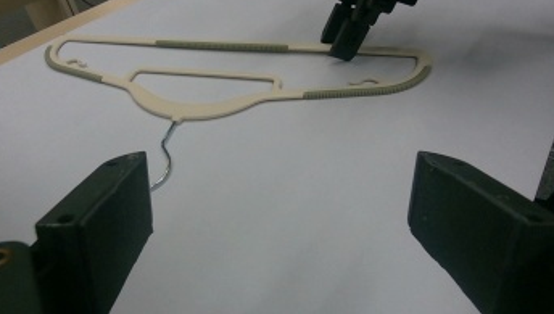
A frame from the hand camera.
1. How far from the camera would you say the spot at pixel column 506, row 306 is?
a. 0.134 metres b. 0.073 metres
b.
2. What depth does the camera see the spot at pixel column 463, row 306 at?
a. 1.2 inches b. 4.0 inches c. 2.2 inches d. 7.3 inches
d.
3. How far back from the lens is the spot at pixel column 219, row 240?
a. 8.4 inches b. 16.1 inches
a.
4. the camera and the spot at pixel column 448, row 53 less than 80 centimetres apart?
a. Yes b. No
a.
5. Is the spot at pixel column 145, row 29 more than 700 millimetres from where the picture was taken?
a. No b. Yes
a.
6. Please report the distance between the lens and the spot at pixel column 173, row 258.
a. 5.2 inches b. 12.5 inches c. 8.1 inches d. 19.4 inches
c.
